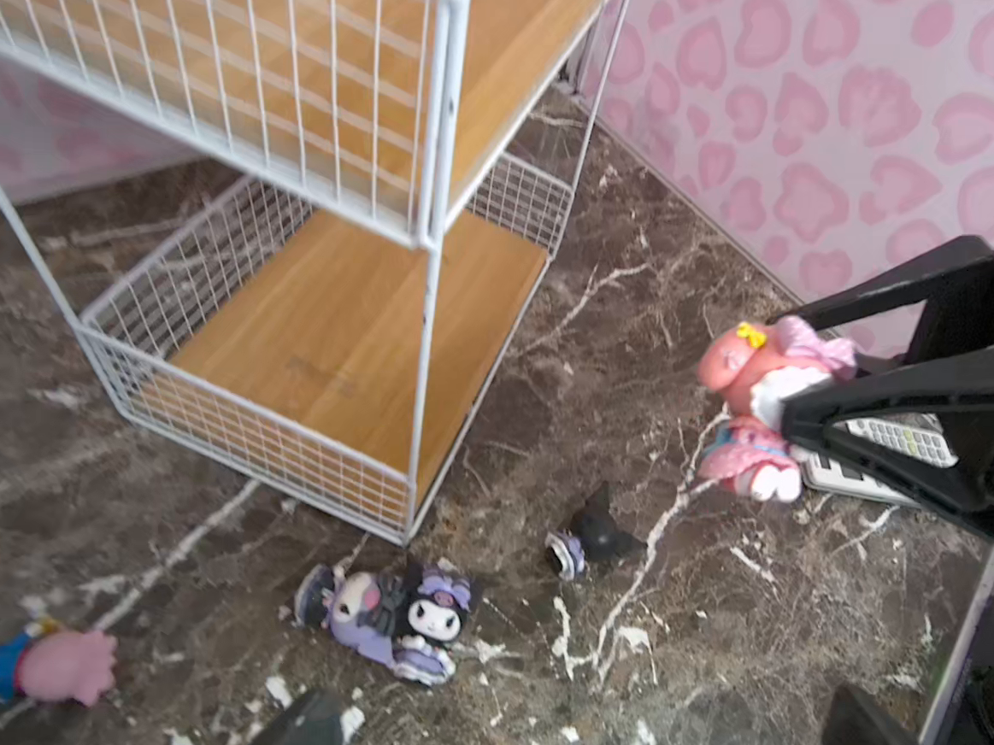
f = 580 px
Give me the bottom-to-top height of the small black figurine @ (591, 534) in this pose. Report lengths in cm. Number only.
3

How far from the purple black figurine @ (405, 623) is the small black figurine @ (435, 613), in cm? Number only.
2

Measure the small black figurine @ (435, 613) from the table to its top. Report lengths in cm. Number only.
4

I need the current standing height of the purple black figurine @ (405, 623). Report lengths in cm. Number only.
4

